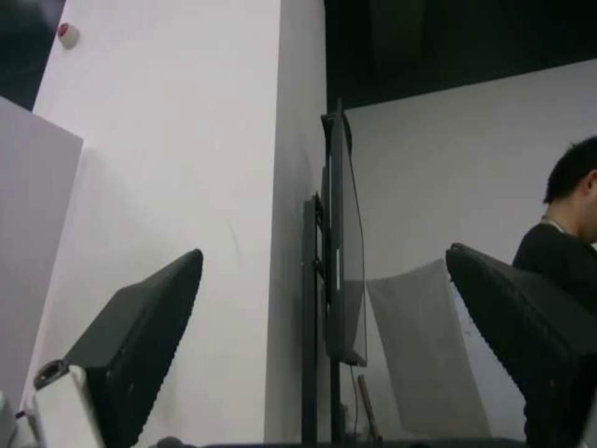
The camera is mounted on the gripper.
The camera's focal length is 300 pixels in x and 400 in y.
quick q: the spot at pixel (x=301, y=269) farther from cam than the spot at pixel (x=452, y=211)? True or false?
False.
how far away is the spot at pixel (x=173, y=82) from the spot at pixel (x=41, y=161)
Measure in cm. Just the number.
50.1
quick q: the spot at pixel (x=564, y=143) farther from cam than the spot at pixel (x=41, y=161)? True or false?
True.
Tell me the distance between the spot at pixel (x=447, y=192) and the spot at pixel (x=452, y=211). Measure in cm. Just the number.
14.1
